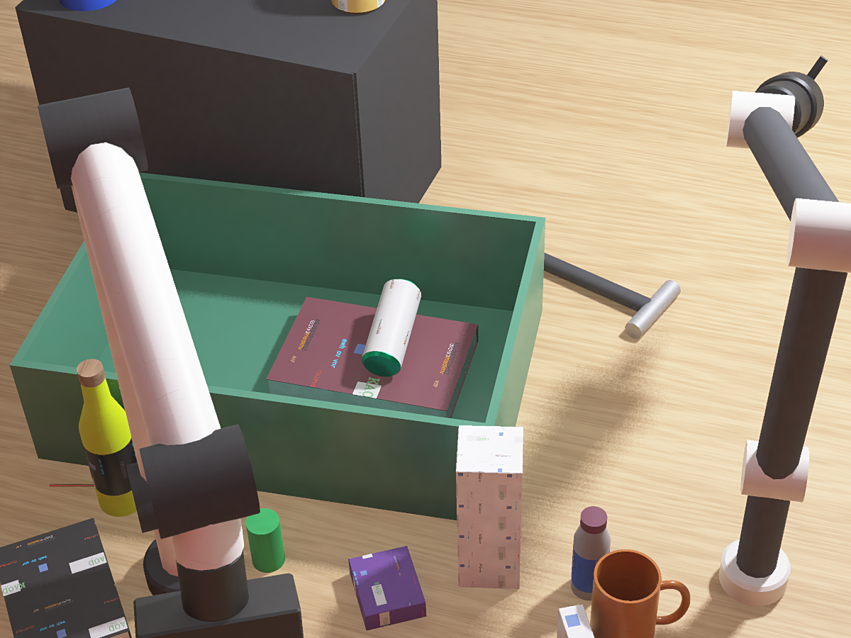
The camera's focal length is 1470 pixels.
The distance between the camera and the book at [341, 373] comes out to 196 centimetres.
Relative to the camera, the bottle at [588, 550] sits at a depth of 166 centimetres.
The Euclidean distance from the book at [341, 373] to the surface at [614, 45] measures 96 centimetres.
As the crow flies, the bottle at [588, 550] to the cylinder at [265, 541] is 38 centimetres.
